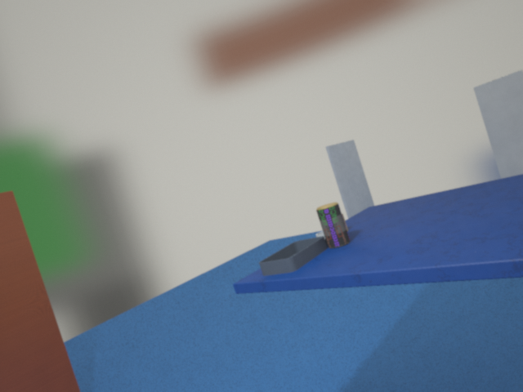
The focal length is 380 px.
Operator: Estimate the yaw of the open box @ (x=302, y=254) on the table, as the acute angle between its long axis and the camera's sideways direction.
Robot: About 52 deg.
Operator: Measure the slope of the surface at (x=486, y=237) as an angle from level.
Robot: About 0 deg.
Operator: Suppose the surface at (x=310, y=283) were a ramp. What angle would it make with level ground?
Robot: About 90 deg.
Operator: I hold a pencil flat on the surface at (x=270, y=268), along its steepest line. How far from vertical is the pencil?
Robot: About 0 deg.
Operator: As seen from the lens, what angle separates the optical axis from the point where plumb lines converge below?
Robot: About 89 deg.
